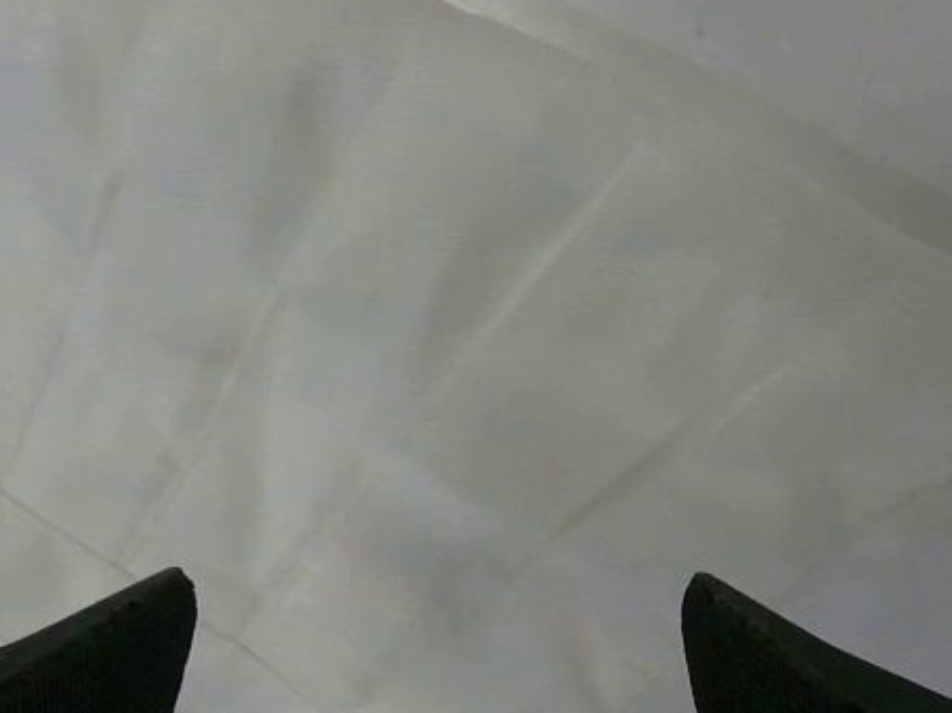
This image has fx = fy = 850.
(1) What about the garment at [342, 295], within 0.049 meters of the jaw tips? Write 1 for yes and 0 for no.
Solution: 0
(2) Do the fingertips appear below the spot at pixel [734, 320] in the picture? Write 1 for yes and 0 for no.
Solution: 1
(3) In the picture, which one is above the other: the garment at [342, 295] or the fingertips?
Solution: the garment at [342, 295]
